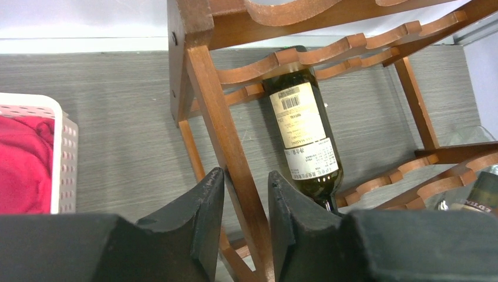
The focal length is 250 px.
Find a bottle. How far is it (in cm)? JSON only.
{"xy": [291, 88], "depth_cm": 33.6}
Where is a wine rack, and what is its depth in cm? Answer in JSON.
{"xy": [211, 24], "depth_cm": 12.5}
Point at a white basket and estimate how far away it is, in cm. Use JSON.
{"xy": [19, 105], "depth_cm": 25.1}
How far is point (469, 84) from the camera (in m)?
0.566
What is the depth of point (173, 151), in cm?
36.3
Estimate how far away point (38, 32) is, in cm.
33.0
